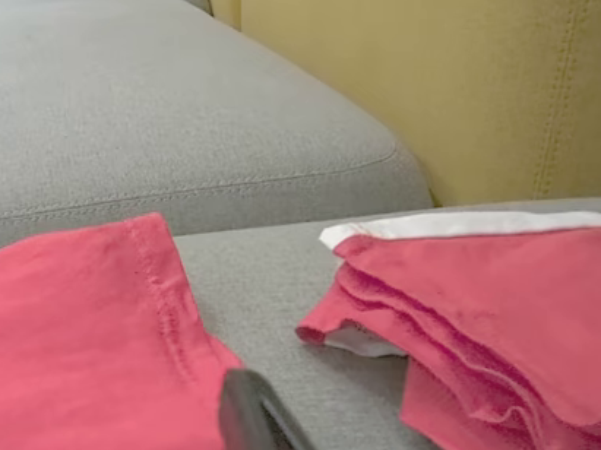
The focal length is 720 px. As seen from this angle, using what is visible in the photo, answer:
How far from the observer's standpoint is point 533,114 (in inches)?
23.37

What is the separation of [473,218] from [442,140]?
36.8cm

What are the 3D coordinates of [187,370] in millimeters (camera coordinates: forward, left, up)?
(255, 38, -51)

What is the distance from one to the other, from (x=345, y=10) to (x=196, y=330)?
2.305 feet

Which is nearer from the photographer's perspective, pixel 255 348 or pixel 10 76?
pixel 255 348

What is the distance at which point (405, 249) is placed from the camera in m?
0.297

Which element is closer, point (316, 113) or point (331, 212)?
point (331, 212)

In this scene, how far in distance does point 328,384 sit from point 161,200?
0.335m

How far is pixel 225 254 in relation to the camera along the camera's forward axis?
0.381m

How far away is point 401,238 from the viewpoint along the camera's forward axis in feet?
0.995

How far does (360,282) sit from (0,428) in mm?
139

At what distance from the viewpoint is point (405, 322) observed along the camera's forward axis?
248 millimetres

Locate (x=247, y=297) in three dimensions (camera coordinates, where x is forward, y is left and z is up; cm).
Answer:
(32.6, 2.2, -3.1)

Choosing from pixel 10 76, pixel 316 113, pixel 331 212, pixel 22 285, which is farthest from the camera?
pixel 10 76

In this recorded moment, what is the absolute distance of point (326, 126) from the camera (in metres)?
0.669

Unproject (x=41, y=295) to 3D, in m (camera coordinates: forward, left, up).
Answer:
(0.274, 0.100, -0.026)

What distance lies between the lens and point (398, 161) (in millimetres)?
655

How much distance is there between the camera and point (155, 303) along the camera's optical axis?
0.913ft

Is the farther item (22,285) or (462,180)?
(462,180)

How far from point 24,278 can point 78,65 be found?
1.993 feet

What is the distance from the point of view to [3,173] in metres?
0.563

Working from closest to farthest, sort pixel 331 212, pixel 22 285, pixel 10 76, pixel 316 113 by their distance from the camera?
pixel 22 285 < pixel 331 212 < pixel 316 113 < pixel 10 76

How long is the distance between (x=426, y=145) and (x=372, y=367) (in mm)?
451
